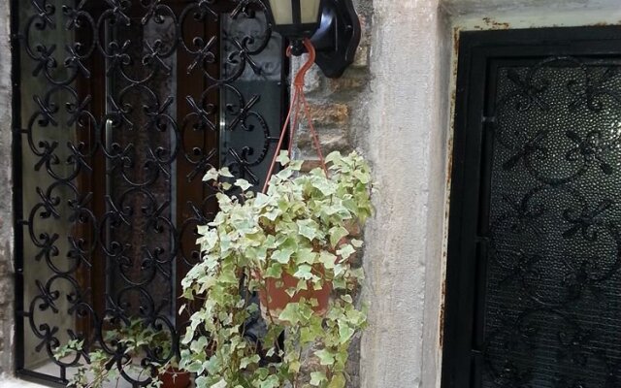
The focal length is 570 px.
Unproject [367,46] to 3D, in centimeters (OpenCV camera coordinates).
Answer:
(19, -50, 194)

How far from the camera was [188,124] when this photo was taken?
3076 millimetres

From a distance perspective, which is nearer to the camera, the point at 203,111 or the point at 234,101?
the point at 203,111

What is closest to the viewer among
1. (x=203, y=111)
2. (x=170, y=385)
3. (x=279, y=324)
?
(x=279, y=324)

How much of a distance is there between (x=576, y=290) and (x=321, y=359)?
3.08 ft

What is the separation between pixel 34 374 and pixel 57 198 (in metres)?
0.88

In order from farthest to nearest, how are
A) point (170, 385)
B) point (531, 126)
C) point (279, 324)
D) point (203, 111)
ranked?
point (170, 385) → point (203, 111) → point (531, 126) → point (279, 324)

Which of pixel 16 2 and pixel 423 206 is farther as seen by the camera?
pixel 16 2

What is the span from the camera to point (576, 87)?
6.30ft

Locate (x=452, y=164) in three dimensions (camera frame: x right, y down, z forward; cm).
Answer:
(51, -11, 206)

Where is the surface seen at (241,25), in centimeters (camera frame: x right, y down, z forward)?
(-36, -86, 295)

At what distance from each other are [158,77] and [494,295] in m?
2.19

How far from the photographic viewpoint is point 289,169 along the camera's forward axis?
1.70 m

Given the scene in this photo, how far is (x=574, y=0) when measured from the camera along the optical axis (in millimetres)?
1745

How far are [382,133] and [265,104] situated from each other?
1.08m

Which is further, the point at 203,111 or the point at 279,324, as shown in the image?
the point at 203,111

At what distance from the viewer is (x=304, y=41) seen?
1.80m

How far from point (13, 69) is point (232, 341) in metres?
1.89

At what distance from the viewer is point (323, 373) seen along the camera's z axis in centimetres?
167

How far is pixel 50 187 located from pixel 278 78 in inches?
47.8

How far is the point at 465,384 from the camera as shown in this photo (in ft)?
6.86

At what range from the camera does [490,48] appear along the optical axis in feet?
6.57

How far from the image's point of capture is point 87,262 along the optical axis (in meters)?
2.71
